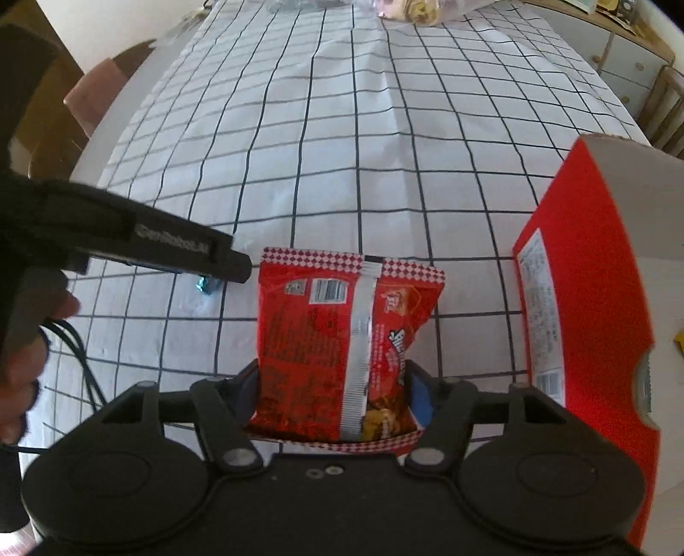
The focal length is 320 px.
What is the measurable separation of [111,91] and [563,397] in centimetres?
88.9

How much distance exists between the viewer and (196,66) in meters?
0.362

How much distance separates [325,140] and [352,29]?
0.250 meters

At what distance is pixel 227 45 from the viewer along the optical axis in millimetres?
375

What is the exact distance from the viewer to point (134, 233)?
89 mm

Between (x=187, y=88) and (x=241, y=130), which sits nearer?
(x=241, y=130)

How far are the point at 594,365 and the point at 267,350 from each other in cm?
14.1

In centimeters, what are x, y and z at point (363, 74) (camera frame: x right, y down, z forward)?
(2.9, -23.1, 28.2)

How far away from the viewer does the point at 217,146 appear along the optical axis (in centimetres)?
27.1

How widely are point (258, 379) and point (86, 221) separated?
3.46 inches

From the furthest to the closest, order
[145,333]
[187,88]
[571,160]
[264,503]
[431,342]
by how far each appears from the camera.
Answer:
[187,88], [145,333], [431,342], [571,160], [264,503]

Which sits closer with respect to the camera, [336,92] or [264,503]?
[264,503]

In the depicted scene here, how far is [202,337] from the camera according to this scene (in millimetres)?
204

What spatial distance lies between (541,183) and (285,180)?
0.211 metres

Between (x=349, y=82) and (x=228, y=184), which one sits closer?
(x=228, y=184)

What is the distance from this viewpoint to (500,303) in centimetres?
18.4

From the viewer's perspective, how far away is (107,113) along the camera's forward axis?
374 millimetres

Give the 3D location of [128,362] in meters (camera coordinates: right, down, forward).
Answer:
(-0.162, 0.056, 0.205)

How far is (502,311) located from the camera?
0.183 metres

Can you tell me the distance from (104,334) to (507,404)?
11.13 inches

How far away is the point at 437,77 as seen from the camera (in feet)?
0.898

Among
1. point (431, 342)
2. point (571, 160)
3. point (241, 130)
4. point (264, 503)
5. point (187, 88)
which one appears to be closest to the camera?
point (264, 503)

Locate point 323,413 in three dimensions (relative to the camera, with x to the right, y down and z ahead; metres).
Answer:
(-0.005, 0.048, 0.118)
